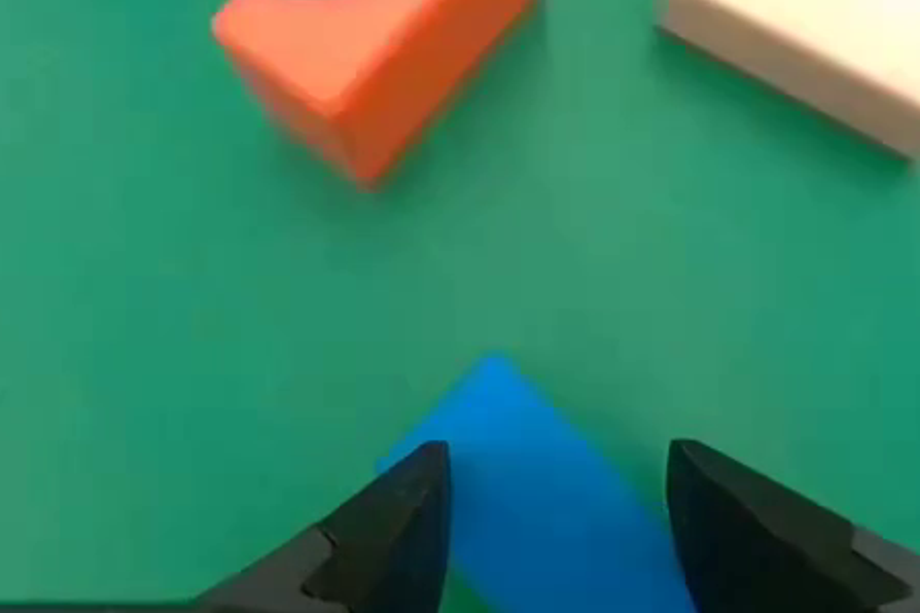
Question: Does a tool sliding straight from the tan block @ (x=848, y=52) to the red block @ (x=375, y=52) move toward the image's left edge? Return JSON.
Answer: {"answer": "yes"}

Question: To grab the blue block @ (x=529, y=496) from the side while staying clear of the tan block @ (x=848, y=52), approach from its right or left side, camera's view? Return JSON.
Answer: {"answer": "left"}

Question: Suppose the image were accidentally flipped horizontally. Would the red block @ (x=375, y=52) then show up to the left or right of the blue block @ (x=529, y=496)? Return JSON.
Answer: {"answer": "right"}

